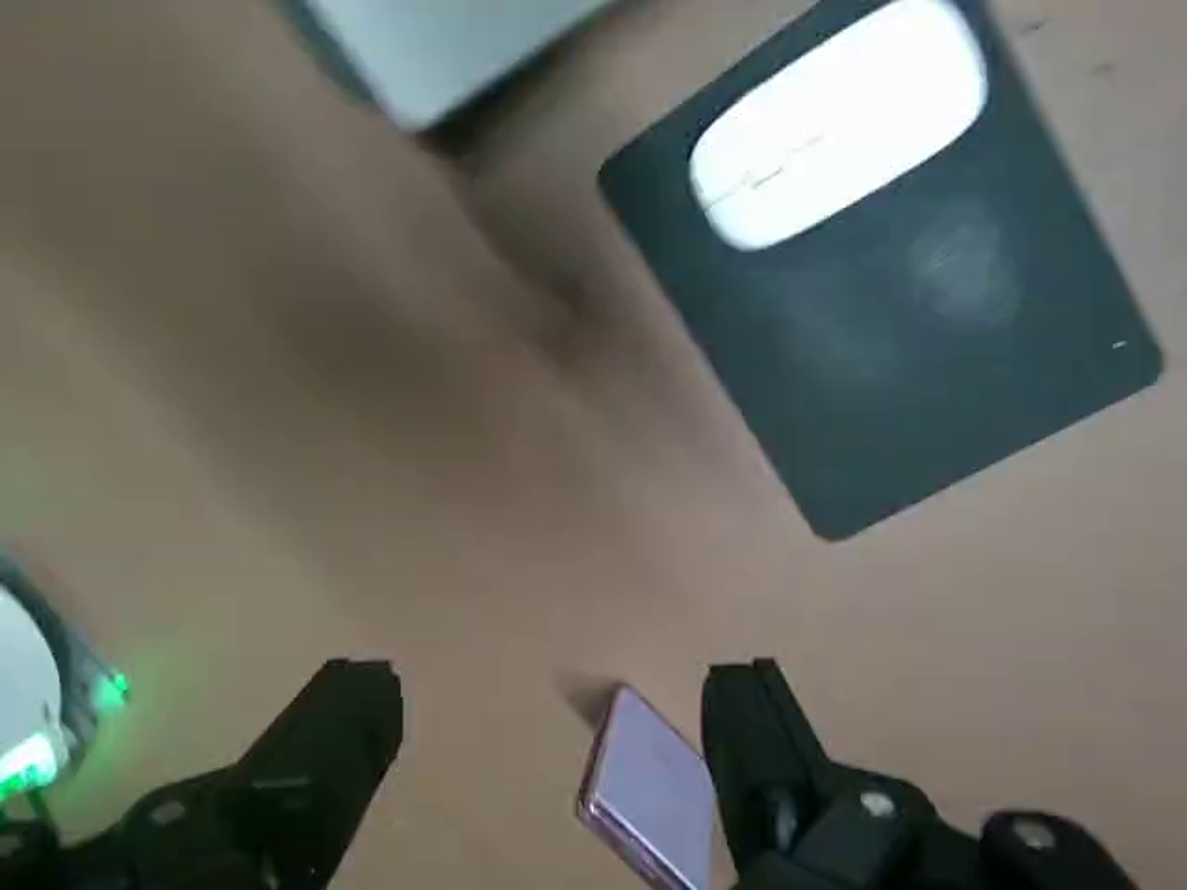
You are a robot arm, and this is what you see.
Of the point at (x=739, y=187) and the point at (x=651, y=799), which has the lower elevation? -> point at (x=739, y=187)
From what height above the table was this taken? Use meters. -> 0.334
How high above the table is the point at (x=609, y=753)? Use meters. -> 0.051
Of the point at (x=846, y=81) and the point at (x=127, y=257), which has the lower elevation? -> point at (x=127, y=257)
